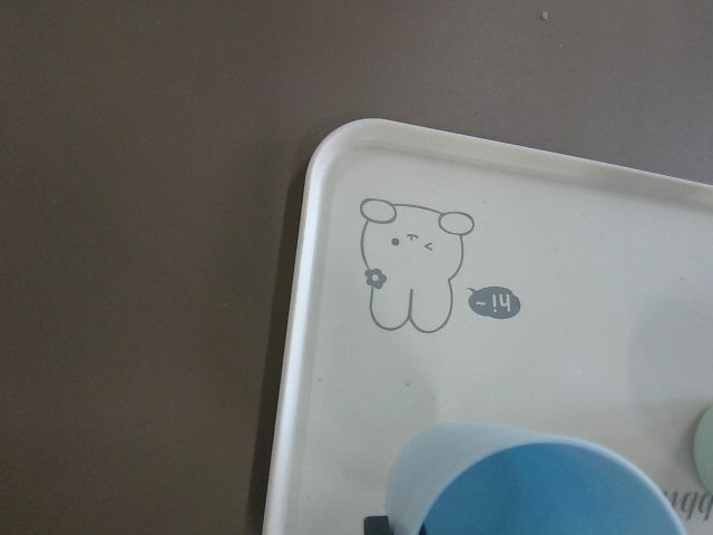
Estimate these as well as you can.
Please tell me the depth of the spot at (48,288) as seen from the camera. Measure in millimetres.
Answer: 218
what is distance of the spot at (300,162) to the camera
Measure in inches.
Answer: 9.9
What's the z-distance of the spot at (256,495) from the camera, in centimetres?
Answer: 22.7
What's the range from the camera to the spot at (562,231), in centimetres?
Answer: 27.8
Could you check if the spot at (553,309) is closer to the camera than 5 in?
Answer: Nope
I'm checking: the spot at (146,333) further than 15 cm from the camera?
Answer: Yep
